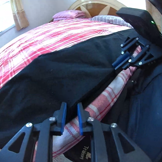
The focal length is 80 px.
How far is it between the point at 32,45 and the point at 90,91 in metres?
0.363

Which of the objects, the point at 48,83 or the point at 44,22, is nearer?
the point at 48,83

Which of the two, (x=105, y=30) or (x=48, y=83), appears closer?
(x=48, y=83)

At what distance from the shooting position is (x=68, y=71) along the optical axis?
16.1 cm

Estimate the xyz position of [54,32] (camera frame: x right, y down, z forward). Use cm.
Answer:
(-16.3, -32.5, 41.1)

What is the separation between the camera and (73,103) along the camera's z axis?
0.123 metres

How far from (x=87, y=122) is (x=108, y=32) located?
1.453 feet

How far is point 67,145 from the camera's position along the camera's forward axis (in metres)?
0.094

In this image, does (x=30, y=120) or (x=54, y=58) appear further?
(x=54, y=58)

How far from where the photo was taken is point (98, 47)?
0.228 meters

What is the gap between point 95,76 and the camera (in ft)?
0.525

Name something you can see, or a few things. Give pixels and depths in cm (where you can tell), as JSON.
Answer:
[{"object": "black pants", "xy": [53, 79], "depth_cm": 14.6}, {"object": "red plaid bed", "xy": [36, 37], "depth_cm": 40.9}, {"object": "pink folded blanket", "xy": [70, 14]}, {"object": "striped pillow", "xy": [108, 20]}]

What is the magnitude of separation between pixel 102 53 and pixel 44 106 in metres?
0.206

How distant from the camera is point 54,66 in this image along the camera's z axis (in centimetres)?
16.5

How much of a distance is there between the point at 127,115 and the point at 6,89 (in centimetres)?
29.1

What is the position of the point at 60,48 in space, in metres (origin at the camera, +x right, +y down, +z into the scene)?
(-0.067, -0.113, 0.240)

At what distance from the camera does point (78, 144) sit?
0.375 ft

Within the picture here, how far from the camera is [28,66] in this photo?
0.515 feet
